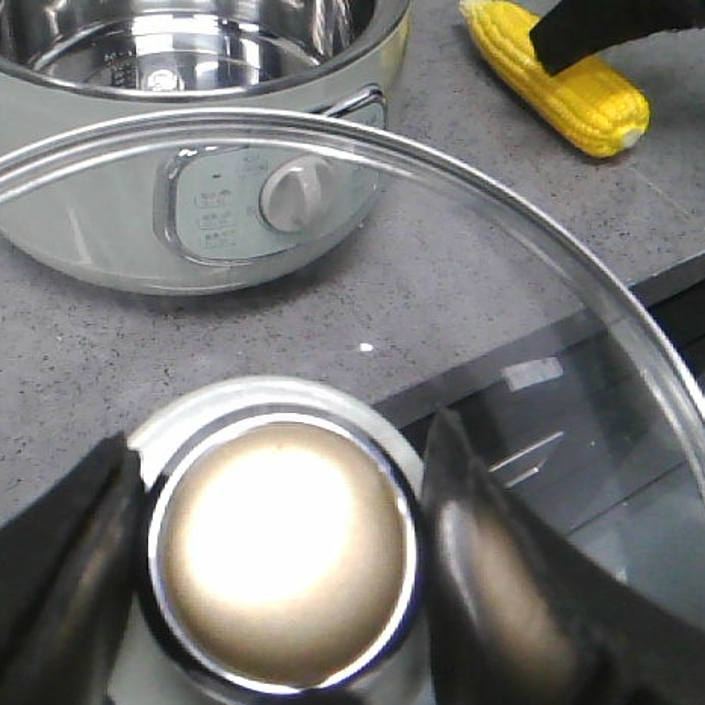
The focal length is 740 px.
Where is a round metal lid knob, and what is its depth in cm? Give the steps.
Pixel: (285, 559)
Edge pixels: (285, 422), (285, 689)
Apparent span = 689 - 422 = 267 px
Real span ~ 3.7 cm
Depth = focal length * real span / apparent span = 740 * 3.7 / 267 = 10.3 cm
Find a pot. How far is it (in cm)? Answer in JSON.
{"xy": [194, 220], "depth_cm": 33.2}
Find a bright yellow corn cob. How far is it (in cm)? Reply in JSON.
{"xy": [593, 106], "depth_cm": 48.5}
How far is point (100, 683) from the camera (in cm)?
9.8
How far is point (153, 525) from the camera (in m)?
0.107
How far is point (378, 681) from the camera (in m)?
0.104
